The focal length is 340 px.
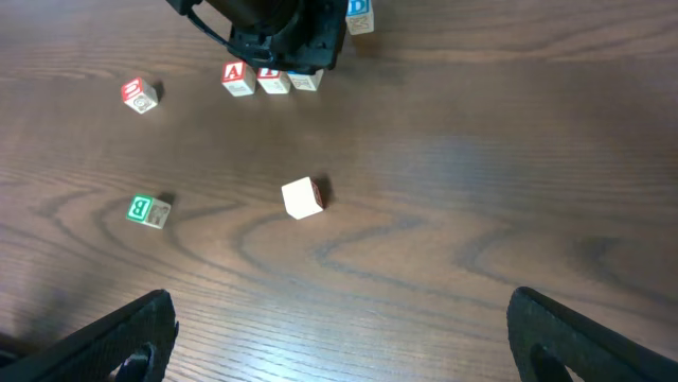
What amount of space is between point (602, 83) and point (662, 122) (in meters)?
0.060

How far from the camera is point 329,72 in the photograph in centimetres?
41.8

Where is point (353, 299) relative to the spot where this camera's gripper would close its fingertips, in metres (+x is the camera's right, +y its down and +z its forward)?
(0.017, 0.069, 0.229)

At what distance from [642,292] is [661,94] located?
0.593 ft

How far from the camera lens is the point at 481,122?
34.7 cm

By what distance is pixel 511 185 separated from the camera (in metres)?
0.319

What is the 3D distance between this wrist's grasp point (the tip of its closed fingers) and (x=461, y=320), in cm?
23.9

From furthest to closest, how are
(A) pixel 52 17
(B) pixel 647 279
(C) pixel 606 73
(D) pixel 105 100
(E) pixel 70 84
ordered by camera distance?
1. (A) pixel 52 17
2. (E) pixel 70 84
3. (D) pixel 105 100
4. (C) pixel 606 73
5. (B) pixel 647 279

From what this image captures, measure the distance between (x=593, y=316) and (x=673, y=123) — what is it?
186 mm

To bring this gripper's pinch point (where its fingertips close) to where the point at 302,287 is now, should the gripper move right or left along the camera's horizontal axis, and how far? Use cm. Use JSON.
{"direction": "left", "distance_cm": 3.3}

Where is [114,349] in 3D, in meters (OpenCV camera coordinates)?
(-0.048, 0.035, 0.075)

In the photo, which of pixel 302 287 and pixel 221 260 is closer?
pixel 302 287

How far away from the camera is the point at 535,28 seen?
1.199 ft

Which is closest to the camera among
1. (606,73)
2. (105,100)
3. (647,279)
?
(647,279)

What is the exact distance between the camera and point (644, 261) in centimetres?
27.3

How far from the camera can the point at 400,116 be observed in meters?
0.374

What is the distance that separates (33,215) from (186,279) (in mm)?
281

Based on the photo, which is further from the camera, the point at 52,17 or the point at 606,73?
the point at 52,17

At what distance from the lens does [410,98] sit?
0.378m

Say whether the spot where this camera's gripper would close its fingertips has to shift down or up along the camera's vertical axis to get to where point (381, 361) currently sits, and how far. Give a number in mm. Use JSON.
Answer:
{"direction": "down", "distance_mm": 116}

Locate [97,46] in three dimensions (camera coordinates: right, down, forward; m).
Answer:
(-0.394, -0.237, 0.563)

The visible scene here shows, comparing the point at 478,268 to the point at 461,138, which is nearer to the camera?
the point at 478,268

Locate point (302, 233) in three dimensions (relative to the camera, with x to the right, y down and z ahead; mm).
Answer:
(-35, 46, 359)

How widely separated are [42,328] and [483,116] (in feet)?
1.831

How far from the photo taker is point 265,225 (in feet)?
1.225

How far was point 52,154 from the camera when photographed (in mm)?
504

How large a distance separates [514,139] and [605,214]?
0.100 metres
